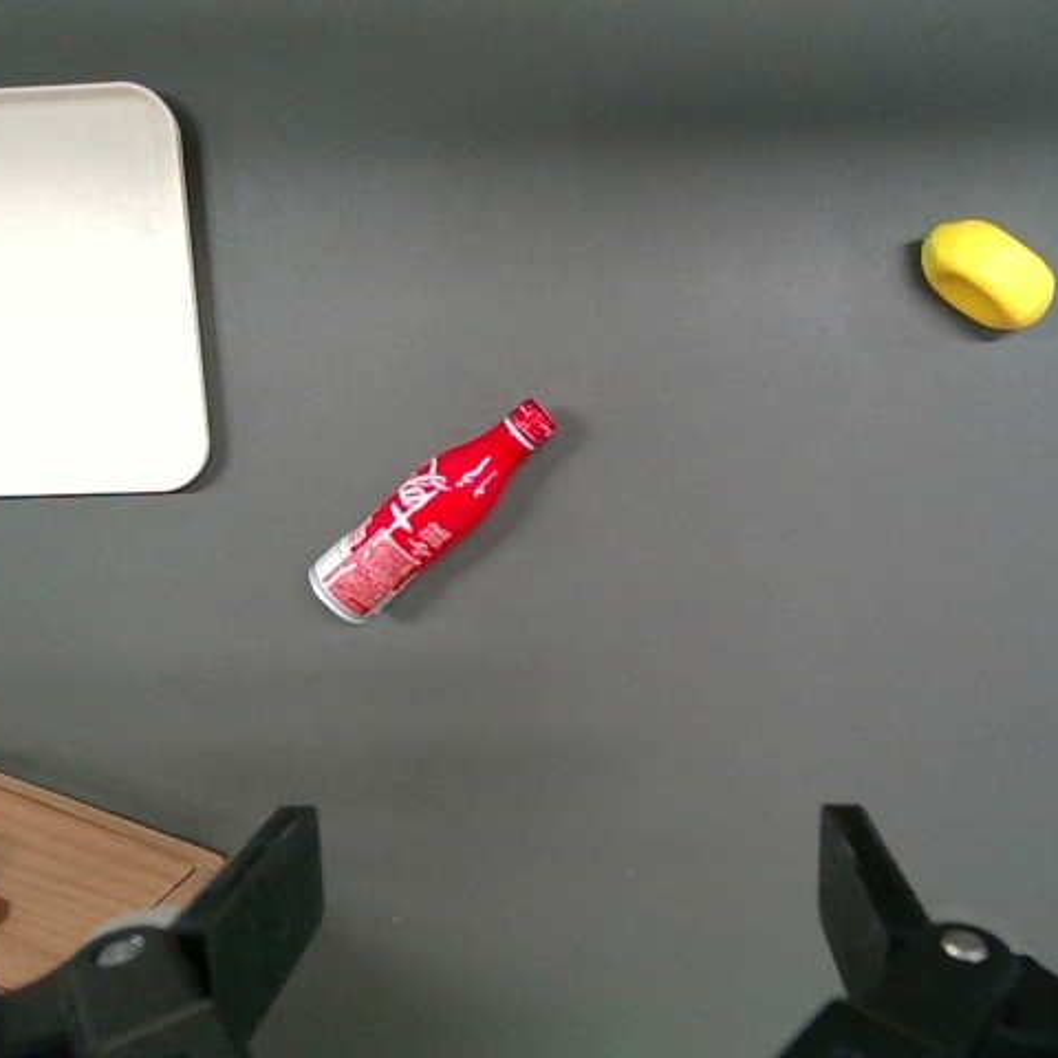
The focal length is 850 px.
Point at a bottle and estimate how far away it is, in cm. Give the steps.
Pixel: (444, 501)
Edge pixels: (326, 605), (543, 412)
Size in pixels = √((543 - 326)² + (605 - 412)²) = 290 px
Physical size ≈ 18.7 cm
Depth = focal length · physical size / size in pixels = 850 · 18.7 / 290 = 54.8 cm
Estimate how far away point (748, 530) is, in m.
0.58
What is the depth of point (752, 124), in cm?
55.2
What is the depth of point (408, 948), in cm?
62.6
